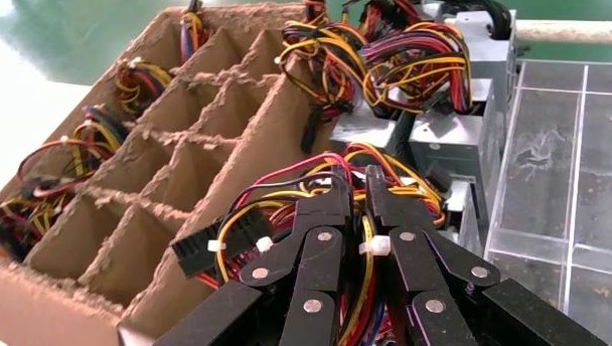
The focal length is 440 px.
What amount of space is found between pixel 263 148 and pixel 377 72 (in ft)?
0.427

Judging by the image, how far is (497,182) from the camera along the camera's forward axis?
1.602 ft

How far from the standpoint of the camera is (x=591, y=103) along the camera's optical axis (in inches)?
20.91

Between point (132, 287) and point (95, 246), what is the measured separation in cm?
8.1

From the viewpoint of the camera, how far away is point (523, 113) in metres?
0.551

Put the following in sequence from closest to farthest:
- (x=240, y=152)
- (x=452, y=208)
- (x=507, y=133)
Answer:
(x=452, y=208), (x=240, y=152), (x=507, y=133)

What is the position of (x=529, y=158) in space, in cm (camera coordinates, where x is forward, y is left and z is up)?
(51.2, -26.9, 1.8)

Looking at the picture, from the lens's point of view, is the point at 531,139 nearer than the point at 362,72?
No

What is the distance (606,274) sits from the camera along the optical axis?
41.4 cm

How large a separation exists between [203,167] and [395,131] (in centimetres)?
20.9

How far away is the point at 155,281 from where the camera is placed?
352mm

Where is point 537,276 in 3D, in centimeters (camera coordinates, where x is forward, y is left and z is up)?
(43.2, -23.5, -10.5)

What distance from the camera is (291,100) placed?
18.05 inches

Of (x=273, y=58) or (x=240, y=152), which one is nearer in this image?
(x=240, y=152)

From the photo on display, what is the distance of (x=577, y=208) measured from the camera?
461 millimetres

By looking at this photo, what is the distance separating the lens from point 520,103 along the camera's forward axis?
56.2 centimetres

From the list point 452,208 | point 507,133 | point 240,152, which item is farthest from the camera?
point 507,133

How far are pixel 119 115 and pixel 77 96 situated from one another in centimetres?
59.9

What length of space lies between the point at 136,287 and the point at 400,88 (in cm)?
32.2

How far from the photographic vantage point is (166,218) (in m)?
0.418

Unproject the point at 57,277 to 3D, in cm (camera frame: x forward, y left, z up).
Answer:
(45.2, 25.0, -10.5)

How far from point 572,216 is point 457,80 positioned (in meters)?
0.206
